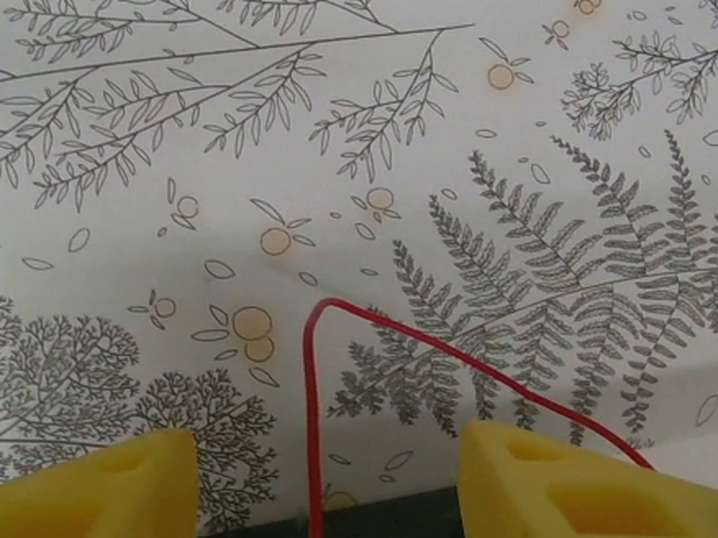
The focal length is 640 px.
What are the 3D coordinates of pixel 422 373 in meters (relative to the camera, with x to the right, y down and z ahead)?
(0.019, 0.031, 0.197)

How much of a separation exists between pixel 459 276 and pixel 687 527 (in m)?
0.14

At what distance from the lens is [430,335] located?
0.20 m

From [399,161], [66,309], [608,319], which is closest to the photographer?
[66,309]

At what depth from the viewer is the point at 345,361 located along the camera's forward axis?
0.623ft

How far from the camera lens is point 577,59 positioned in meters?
0.21

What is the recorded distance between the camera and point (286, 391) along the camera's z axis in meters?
0.18

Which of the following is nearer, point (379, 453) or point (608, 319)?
point (379, 453)

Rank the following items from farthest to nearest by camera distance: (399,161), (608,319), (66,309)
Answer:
(608,319), (399,161), (66,309)

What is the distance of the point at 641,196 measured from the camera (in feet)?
0.71

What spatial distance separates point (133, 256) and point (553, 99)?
0.14 metres

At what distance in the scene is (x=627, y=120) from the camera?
215mm

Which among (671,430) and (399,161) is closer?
(399,161)

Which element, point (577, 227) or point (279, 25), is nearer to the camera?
point (279, 25)

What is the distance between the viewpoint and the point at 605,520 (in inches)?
3.04

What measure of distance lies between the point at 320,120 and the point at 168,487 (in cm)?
12.9

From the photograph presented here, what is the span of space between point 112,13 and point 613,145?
16.2 cm

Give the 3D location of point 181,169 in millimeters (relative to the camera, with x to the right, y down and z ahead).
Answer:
(-50, -28, 175)

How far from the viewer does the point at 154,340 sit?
174 millimetres

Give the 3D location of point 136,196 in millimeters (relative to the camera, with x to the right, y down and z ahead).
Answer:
(-62, -20, 172)

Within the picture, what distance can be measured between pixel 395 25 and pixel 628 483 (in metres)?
0.15

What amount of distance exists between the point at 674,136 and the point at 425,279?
102mm

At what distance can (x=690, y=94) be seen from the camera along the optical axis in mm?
222
